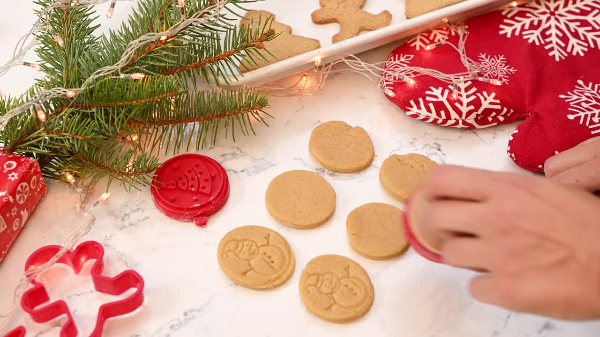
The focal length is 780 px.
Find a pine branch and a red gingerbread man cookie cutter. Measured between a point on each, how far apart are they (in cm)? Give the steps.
Pine branch: pixel (200, 119), depth ≈ 55.0 cm
Red gingerbread man cookie cutter: pixel (98, 284), depth ≈ 50.4 cm
Offset across the image ≈ 12.5 cm
Depth offset = 55.0 - 50.4 = 4.6 cm
Total distance = √(offset across the image² + depth offset²) = √(12.5² + 4.6²) = 13.3 cm
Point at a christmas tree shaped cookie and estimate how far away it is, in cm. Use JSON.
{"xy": [278, 44], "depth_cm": 60.0}
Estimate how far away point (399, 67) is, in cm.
60.8
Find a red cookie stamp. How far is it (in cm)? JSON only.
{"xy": [191, 188], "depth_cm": 54.7}
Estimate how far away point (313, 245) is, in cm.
53.6
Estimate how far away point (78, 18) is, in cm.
53.8
